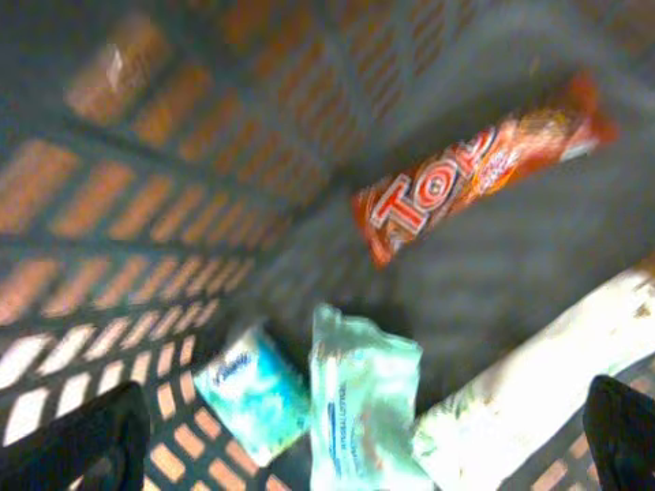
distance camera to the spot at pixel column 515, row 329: 11 inches
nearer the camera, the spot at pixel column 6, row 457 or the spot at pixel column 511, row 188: the spot at pixel column 6, row 457
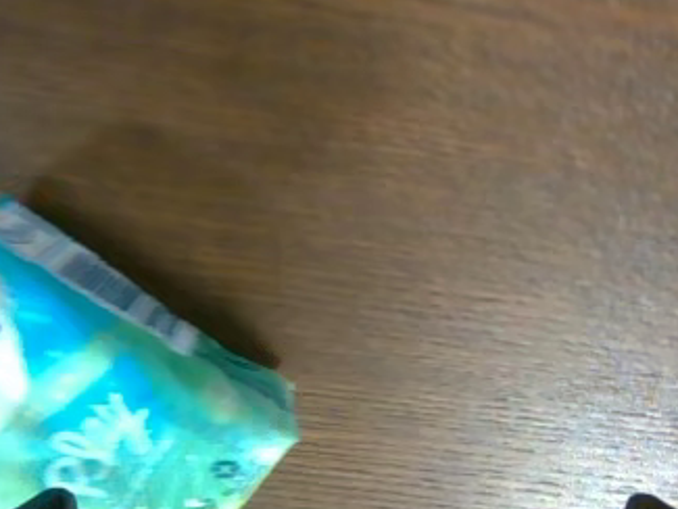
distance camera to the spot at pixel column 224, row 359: 5 inches
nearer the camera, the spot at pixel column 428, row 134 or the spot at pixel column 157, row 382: the spot at pixel column 157, row 382
